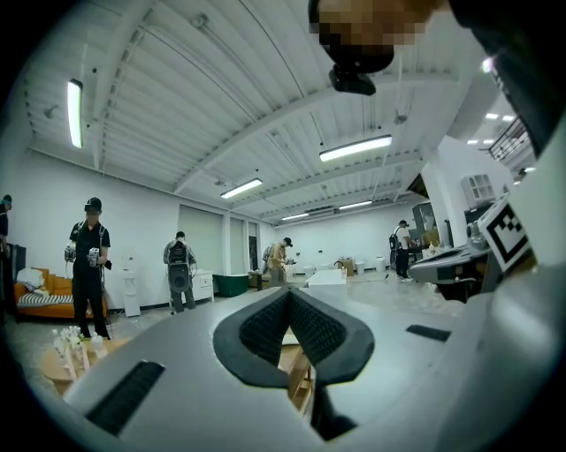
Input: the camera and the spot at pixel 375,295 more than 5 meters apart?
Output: Nope
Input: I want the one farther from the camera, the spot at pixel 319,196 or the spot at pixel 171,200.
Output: spot at pixel 319,196
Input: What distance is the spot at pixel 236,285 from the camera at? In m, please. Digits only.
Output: 3.32
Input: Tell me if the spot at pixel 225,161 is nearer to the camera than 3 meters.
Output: Yep
